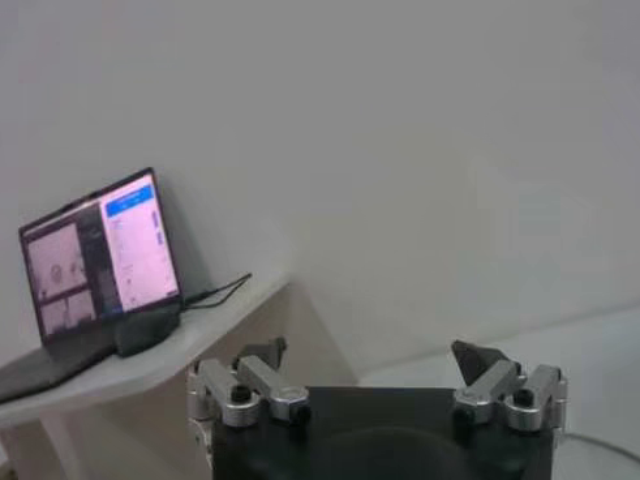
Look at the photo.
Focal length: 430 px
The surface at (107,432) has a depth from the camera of 971 millimeters.
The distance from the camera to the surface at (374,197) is 668 millimeters.
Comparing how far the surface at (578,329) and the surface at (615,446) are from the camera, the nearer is the surface at (615,446).
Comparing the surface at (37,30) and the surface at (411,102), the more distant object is the surface at (37,30).
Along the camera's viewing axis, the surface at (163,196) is 799 millimeters out.
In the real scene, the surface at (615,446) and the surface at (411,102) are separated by 484 millimeters, point to point.
